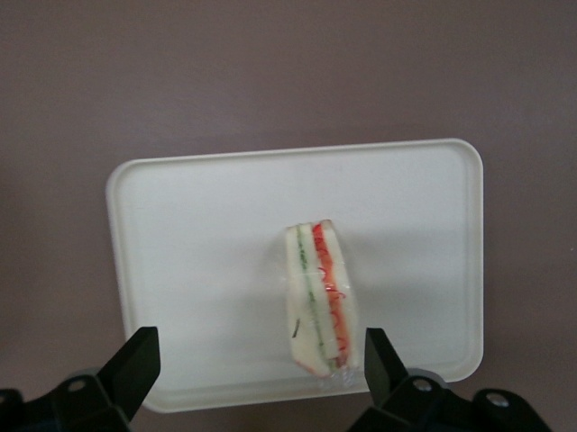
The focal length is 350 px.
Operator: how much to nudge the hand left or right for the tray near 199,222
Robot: Left: 8.0 cm.
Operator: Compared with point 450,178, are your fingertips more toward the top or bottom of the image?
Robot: Bottom.
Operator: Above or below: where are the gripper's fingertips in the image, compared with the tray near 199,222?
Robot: Below.
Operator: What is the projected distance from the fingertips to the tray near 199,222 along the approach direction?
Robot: Approx. 19.9 cm.
